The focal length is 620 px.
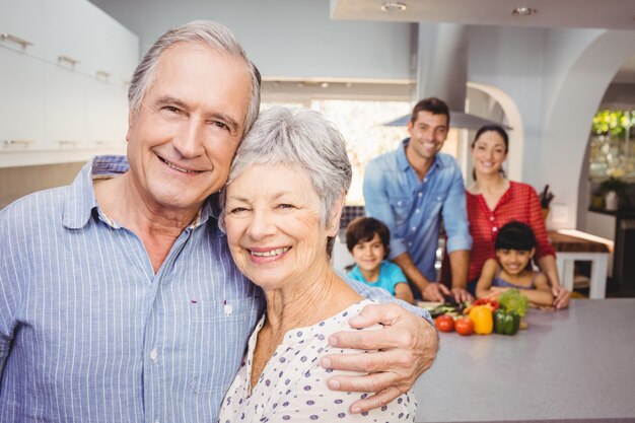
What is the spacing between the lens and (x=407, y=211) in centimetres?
289

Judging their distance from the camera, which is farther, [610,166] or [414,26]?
[610,166]

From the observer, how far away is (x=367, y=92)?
6500 millimetres

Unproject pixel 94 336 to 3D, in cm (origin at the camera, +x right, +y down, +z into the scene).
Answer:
(-39, 22, 107)

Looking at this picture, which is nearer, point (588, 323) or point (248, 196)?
point (248, 196)

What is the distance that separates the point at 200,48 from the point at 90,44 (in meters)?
3.06

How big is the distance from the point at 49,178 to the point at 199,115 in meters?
3.57

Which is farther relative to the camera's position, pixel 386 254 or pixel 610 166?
pixel 610 166

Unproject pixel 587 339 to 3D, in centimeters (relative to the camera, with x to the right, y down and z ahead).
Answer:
(93, 44, 213)

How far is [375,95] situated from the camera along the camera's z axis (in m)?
6.46

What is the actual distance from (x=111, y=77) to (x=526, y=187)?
2.91m

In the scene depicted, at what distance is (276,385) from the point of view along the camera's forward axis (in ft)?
3.49

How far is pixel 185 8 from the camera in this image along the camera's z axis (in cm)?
495

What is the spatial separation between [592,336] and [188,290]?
5.27 ft

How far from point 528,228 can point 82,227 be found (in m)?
2.00

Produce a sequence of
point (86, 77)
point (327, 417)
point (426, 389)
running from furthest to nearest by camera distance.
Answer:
point (86, 77) → point (426, 389) → point (327, 417)

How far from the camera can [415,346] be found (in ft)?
3.67

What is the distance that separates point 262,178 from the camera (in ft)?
3.58

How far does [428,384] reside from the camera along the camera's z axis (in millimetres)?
1719

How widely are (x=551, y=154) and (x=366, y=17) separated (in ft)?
8.63

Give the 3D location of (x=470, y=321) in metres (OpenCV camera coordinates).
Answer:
(0.53, 0.38, 2.14)

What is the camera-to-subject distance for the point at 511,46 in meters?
4.98

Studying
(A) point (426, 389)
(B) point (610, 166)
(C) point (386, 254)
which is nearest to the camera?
(A) point (426, 389)
